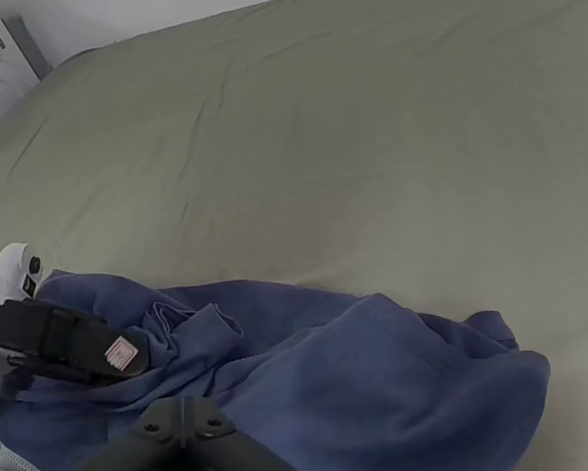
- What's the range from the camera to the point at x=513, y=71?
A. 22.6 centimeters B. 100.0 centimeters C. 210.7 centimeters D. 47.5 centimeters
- D
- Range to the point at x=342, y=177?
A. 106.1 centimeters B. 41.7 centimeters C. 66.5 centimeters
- B
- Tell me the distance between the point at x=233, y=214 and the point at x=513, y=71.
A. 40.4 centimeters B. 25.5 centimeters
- A
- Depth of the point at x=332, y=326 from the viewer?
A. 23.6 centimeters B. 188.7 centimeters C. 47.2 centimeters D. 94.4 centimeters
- A
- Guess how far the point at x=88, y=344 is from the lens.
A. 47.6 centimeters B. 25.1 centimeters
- B
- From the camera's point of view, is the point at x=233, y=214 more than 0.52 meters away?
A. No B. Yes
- A
